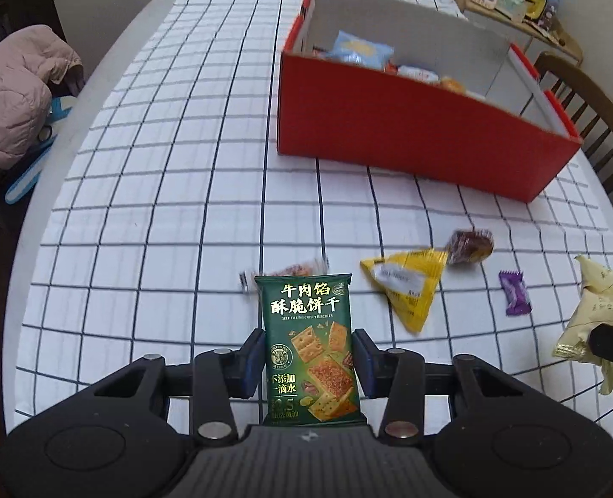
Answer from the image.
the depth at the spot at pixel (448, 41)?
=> ~33.3 centimetres
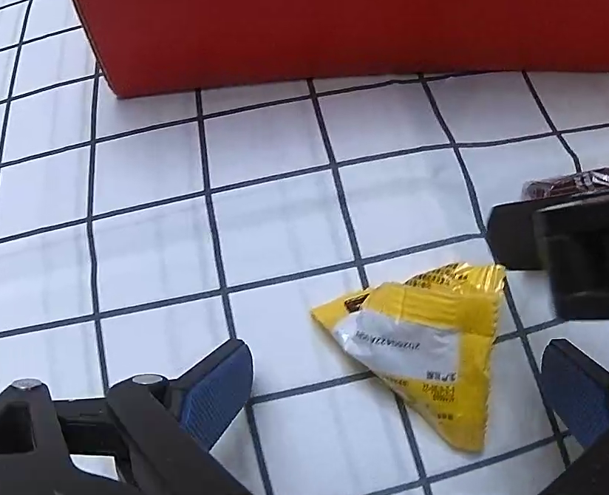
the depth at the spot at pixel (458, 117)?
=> ~21.7 centimetres
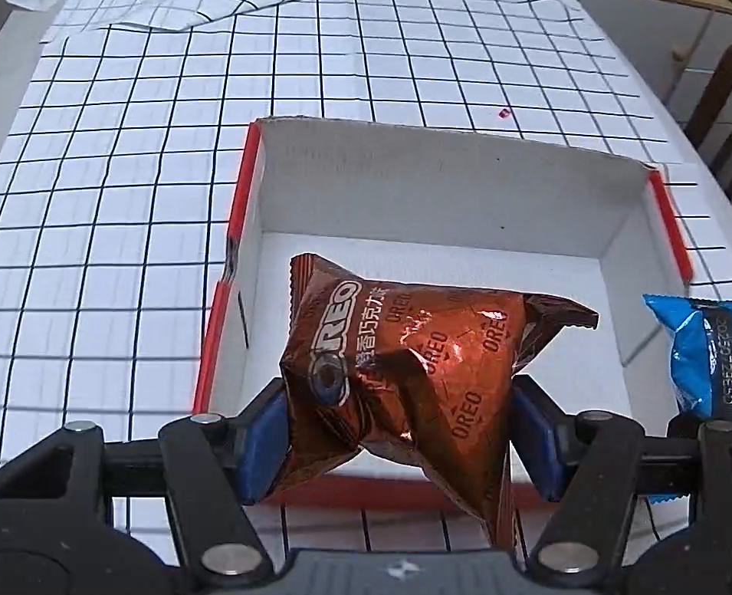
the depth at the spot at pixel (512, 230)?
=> ~43.0 centimetres
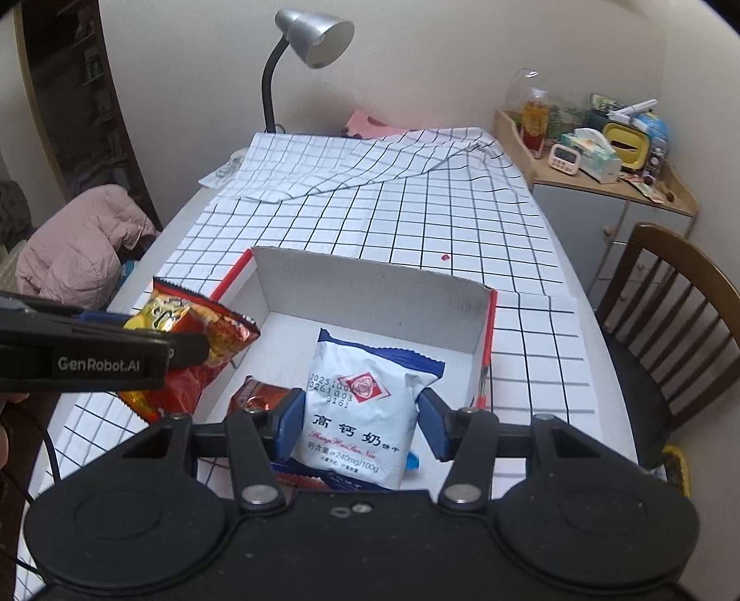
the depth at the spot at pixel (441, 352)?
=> ~41.0 centimetres
